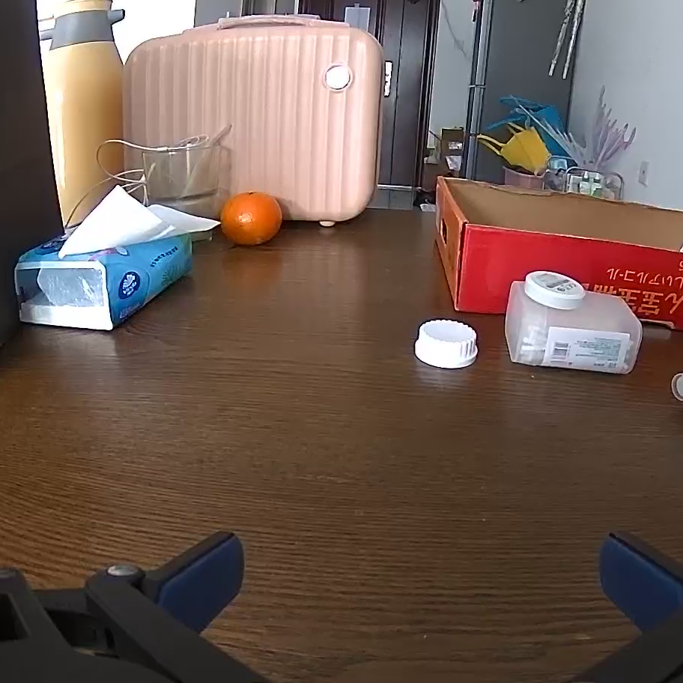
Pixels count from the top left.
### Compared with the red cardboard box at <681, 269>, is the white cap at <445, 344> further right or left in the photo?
Left.

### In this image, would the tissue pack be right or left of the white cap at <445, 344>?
Left.

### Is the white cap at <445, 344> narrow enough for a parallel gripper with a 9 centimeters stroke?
Yes.

